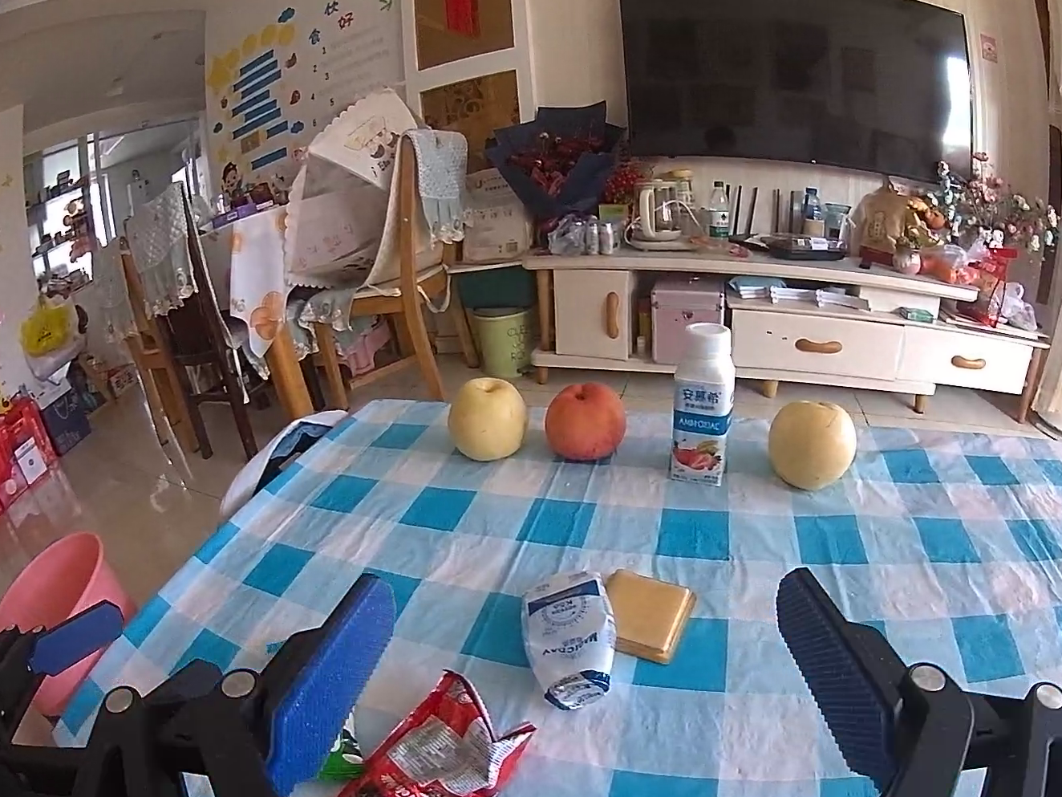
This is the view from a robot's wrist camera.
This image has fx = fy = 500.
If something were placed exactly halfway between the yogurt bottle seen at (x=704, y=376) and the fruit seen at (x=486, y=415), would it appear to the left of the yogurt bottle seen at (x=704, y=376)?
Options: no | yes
yes
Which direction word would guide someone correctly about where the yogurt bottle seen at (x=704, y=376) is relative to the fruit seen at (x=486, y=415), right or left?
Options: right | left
right
